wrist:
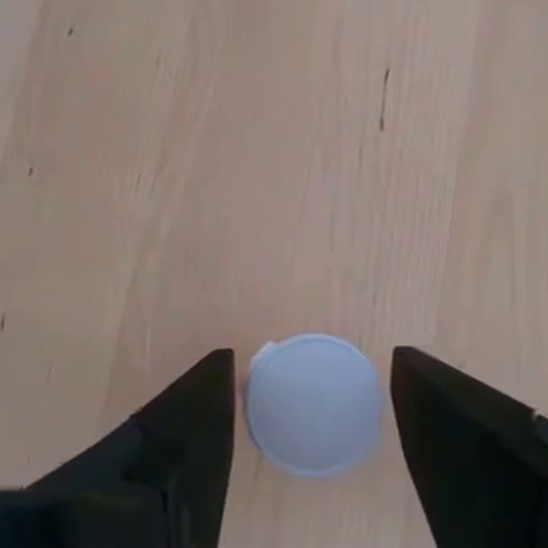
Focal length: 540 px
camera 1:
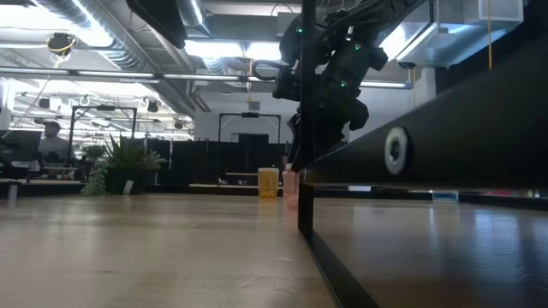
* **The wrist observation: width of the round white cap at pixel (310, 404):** 0.026 meters
